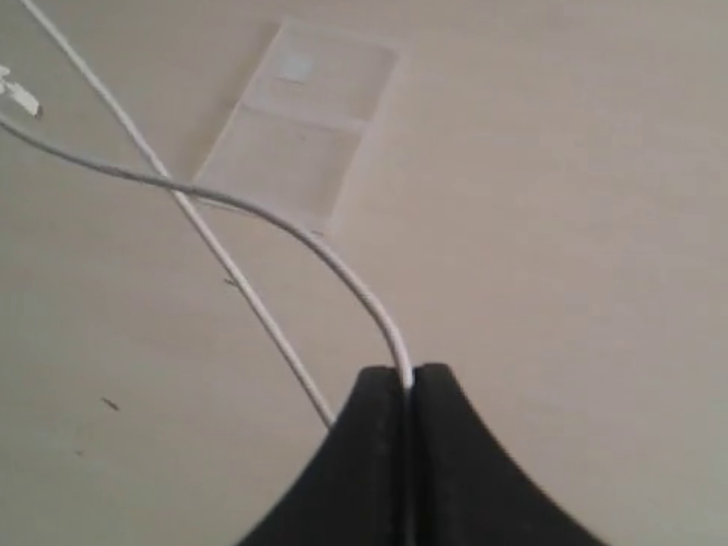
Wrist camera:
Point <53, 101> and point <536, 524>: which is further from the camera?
point <53, 101>
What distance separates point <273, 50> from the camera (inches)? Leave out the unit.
24.9
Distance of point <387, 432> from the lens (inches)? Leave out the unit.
3.8
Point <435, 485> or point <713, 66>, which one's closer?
point <435, 485>
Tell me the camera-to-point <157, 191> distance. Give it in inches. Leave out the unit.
22.5
